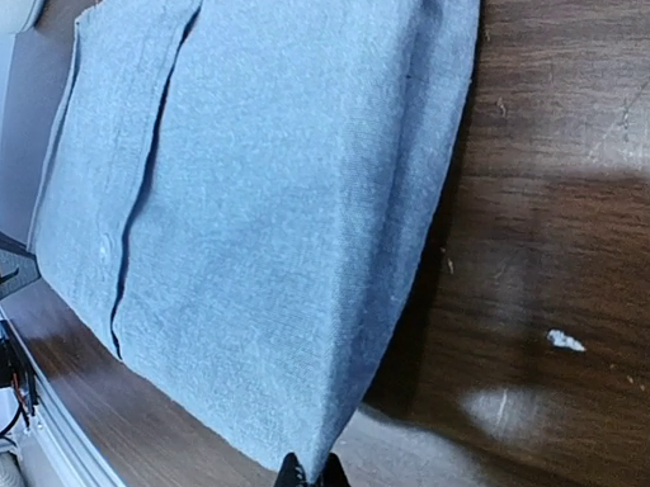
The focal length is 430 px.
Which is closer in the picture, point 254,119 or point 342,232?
point 342,232

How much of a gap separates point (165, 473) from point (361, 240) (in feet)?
0.630

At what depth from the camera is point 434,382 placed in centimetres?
10.6

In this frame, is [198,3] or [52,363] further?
[52,363]

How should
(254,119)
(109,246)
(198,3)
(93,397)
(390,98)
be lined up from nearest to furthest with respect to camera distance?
(390,98), (254,119), (198,3), (109,246), (93,397)

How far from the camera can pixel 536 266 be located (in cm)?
8.9

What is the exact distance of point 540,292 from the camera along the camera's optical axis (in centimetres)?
8.9

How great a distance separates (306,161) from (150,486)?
8.88 inches

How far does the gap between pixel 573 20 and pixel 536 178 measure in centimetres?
3.9

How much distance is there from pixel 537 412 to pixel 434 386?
1.11 inches

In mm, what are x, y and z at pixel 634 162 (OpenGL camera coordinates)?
(66, 17, -74)

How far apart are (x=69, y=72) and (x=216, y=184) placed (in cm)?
24.7

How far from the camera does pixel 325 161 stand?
110mm

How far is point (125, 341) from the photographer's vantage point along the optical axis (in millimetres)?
170

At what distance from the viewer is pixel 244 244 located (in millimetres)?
130

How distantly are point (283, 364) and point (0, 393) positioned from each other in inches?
29.28

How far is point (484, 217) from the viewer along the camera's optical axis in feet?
0.318

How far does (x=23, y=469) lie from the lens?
0.594 m

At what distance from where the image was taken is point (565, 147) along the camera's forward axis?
8.4cm

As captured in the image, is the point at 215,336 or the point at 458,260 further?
the point at 215,336

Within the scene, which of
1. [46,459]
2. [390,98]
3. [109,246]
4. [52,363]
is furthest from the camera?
[46,459]

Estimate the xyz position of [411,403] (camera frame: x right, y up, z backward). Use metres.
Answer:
(0.024, -0.043, -0.110)

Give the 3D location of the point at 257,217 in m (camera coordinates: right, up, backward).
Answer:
(-0.020, 0.008, -0.127)
